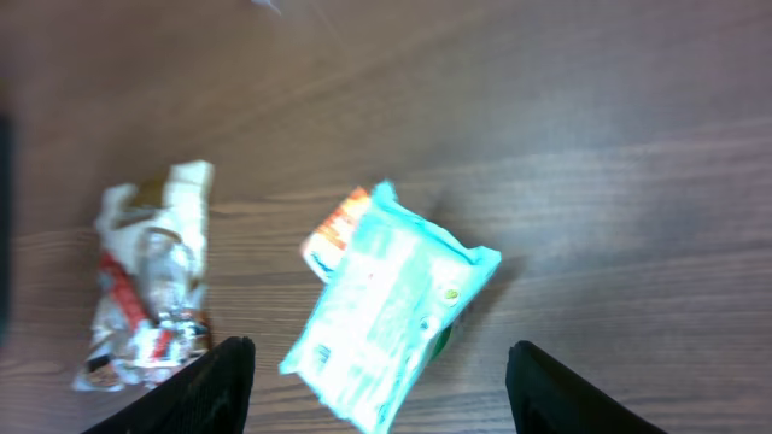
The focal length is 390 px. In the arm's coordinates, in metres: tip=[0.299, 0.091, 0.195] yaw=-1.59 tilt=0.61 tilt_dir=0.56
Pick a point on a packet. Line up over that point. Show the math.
Packet: at (408, 277)
Going straight down, the gripper lands at: (458, 302)
Offset right in the image ~ -0.026 m
Offset up in the image ~ 0.011 m
Image right, in the arm's axes = (cos(yaw), sin(yaw)) = (cos(-1.59), sin(-1.59)) = (-0.019, -1.000)
Image up, in the arm's axes = (-sin(yaw), cos(yaw)) = (1.000, -0.019)
Move = offset right * image right + offset up * image up = -0.026 * (-0.019, -1.000) + 0.011 * (1.000, -0.019) = (0.011, 0.026) m
Target = tip + move = (0.299, 0.091) + (0.011, 0.026) = (0.310, 0.117) m
Distance to move = sqrt(0.011**2 + 0.026**2) = 0.028 m
Already lined up (within 0.02 m)? 0.028 >= 0.02, so no
